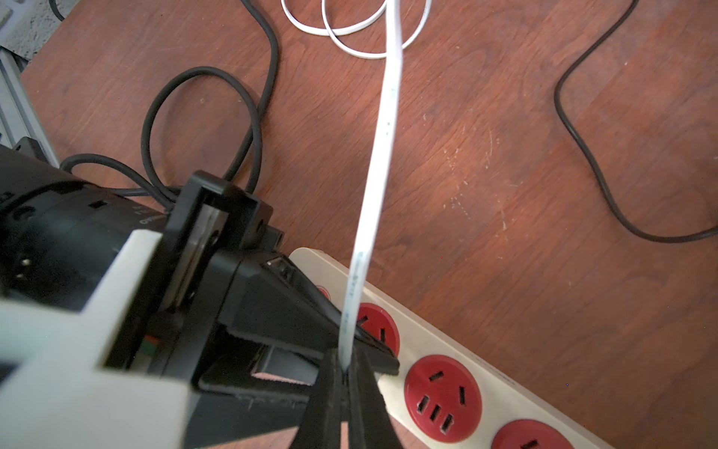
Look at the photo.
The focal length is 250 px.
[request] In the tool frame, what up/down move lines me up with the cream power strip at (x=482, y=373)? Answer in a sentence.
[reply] The up/down offset of the cream power strip at (x=482, y=373) from the tool axis, in the tool frame, is 1.4 in down.
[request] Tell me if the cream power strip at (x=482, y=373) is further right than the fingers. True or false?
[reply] True.
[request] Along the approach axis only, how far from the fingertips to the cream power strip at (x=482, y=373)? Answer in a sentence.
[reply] Measured along the approach axis, the fingertips are short of the cream power strip at (x=482, y=373) by 0.8 in.
